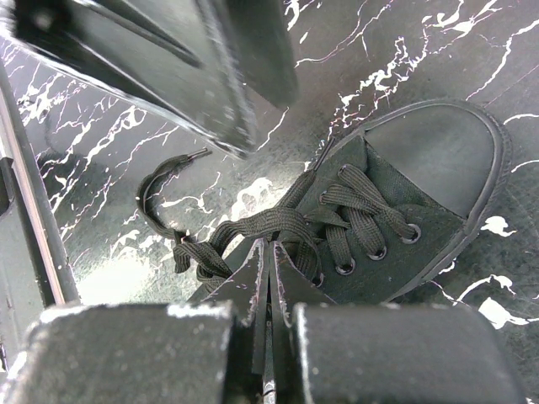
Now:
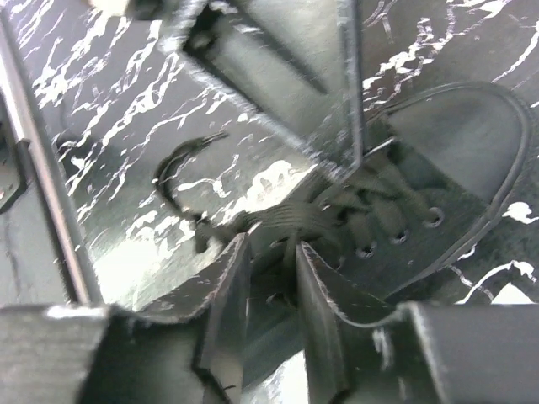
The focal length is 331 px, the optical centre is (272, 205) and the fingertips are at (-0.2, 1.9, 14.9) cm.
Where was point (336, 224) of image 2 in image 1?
[316, 241]
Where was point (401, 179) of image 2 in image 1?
[378, 196]
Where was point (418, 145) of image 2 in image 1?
[395, 161]
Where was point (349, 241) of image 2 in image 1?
[328, 259]
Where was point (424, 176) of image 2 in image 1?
[400, 192]
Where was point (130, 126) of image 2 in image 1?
[114, 143]
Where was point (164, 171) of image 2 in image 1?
[147, 188]
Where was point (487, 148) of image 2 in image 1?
[461, 164]
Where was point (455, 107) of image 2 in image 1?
[429, 123]
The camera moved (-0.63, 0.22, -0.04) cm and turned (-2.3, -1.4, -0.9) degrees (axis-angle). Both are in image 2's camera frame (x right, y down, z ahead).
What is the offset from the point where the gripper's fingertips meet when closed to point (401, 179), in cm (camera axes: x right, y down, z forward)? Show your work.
Same point in image 1: (378, 196)
Lens distortion: small
Without the rotation = (378, 196) rotated by (2.3, 1.4, 0.9) degrees = (387, 184)
Parallax in x = 387 - 401 = -14 px
Pixels from centre = 387 - 272 = 115 px
Depth = (focal length * move right - pixels from centre * move ahead) / parallax = (331 * (-0.63) - 115 * (-0.04)) / (-14) = (-208.53 - (-4.6)) / (-14) = -203.93 / (-14) = 14.6 cm
Right of the camera = (x - centre x) * depth / focal length = (401 - 272) * 14.6 / 331 = 5.7 cm
Down from the camera = (y - centre y) * depth / focal length = (179 - 205) * 14.6 / 331 = -1.1 cm
From the fingertips = (right, down, depth) - fingertips = (5.7, -1.1, 14.6) - (-0.2, 1.9, 14.9) = (5.9, -3.0, -0.3) cm
Between the fingers? no
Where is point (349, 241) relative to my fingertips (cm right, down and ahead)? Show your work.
Same point in image 1: (328, 259)
Lens distortion: small
Without the rotation = (328, 259) rotated by (2.3, 1.4, 0.9) degrees = (335, 247)
Parallax in x = 335 - 349 = -14 px
Pixels from centre = 335 - 272 = 63 px
Depth = (focal length * move right - pixels from centre * move ahead) / parallax = (331 * (-0.63) - 63 * (-0.04)) / (-14) = (-208.53 - (-2.52)) / (-14) = -206.01 / (-14) = 14.7 cm
Right of the camera = (x - centre x) * depth / focal length = (349 - 272) * 14.7 / 331 = 3.4 cm
Down from the camera = (y - centre y) * depth / focal length = (241 - 205) * 14.7 / 331 = 1.6 cm
From the fingertips = (right, down, depth) - fingertips = (3.4, 1.6, 14.7) - (-0.2, 1.9, 14.9) = (3.6, -0.3, -0.2) cm
Between the fingers? maybe
